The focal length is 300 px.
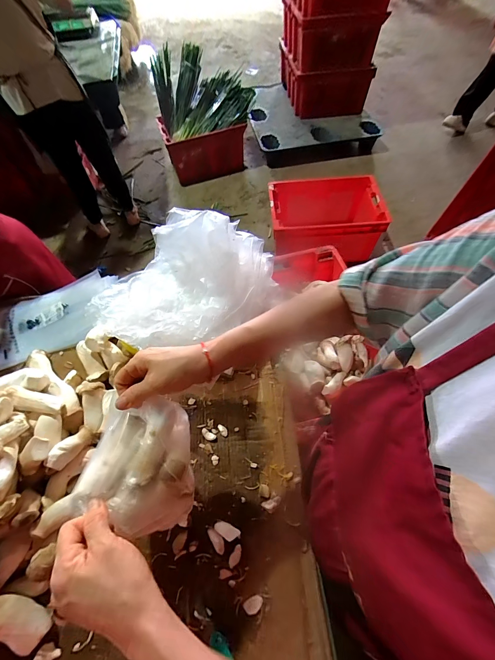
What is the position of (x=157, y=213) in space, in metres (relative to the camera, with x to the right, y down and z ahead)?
(-0.620, -0.808, 2.052)

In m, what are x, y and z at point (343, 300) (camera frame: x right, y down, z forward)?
(0.118, -0.036, 0.364)

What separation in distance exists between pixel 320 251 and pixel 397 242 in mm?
1168

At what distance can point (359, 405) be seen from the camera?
12.23 inches

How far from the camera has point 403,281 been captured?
0.309 meters

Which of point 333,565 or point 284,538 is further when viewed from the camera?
point 284,538

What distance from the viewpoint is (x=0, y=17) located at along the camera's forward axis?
3.298ft

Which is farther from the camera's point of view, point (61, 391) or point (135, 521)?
point (61, 391)

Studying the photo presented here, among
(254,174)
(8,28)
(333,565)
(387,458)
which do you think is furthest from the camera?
(254,174)

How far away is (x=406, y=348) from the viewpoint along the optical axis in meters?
0.282

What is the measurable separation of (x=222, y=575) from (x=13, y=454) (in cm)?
35.2

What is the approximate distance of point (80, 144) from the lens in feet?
5.284

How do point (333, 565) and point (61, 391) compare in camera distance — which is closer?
point (333, 565)

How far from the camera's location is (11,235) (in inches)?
27.19

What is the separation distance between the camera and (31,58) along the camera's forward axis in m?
1.131

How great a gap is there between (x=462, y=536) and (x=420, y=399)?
94 millimetres

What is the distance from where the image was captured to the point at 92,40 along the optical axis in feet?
5.815

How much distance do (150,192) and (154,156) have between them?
15.12 inches

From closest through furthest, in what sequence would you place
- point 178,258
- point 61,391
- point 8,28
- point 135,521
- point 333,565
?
point 135,521
point 333,565
point 61,391
point 178,258
point 8,28

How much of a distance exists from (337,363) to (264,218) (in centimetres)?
141.2

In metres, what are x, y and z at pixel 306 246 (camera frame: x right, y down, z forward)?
(0.320, -0.455, 1.620)

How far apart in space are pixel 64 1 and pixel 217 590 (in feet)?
6.470

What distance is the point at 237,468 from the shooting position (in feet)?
1.650
